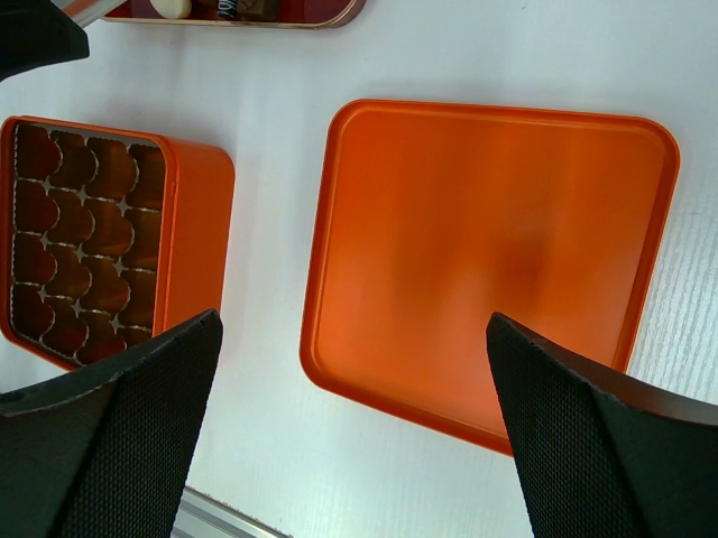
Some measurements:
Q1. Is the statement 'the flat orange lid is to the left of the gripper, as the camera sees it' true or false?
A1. false

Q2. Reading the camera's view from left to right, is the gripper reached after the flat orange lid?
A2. no

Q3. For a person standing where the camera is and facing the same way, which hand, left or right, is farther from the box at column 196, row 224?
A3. right

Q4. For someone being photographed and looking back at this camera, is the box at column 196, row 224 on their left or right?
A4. right

